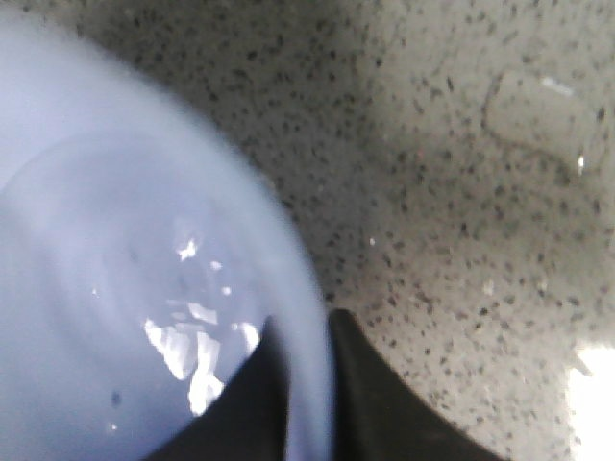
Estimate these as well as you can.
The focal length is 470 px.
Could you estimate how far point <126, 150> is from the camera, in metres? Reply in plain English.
The camera sees point <126, 150> at a depth of 0.124 m.
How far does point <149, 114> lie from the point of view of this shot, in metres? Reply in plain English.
From the lens, point <149, 114> is about 0.132 m away.
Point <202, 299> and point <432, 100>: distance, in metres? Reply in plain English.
The actual distance between point <202, 299> and point <432, 100> is close to 0.085 m.
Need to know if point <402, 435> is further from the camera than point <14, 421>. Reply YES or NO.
NO
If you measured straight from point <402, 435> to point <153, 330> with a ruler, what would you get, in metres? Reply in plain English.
The distance separating point <402, 435> and point <153, 330> is roughly 0.093 m.
